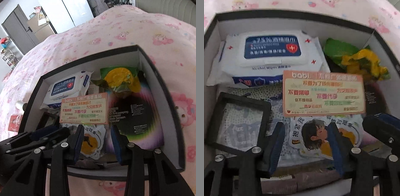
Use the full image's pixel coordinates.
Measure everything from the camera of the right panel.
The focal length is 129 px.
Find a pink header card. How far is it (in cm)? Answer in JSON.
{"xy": [323, 94], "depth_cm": 15.6}
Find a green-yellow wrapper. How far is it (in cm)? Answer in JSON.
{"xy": [358, 59], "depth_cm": 17.1}
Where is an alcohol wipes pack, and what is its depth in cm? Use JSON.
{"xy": [269, 54], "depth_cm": 15.5}
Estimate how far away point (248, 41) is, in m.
0.157
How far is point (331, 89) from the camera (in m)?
0.160
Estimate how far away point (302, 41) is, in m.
0.180
